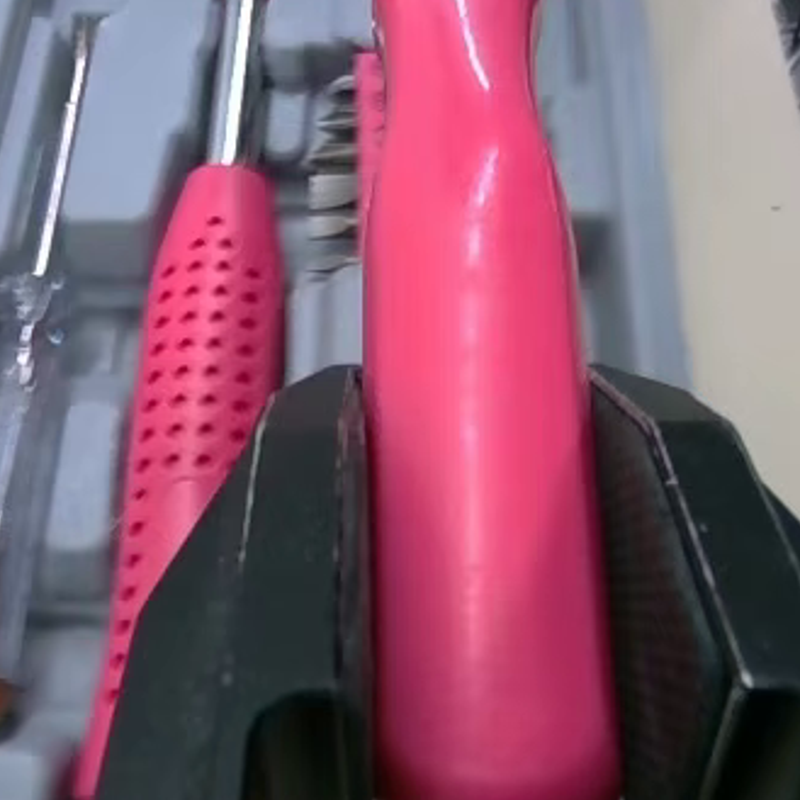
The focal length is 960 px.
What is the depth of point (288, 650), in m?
0.06
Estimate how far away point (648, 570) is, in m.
0.07
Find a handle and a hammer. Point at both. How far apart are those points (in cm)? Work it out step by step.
Handle: pixel (494, 706), depth: about 7.2 cm
Hammer: pixel (212, 341), depth: about 13.8 cm
Gap in the image plane: about 5.0 cm
Depth gap = 13.8 - 7.2 = 6.6 cm
Distance = sqrt(gap in the image plane^2 + depth gap^2) = sqrt(5.0^2 + 6.6^2) = 8.3 cm
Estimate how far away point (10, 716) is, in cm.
12.6
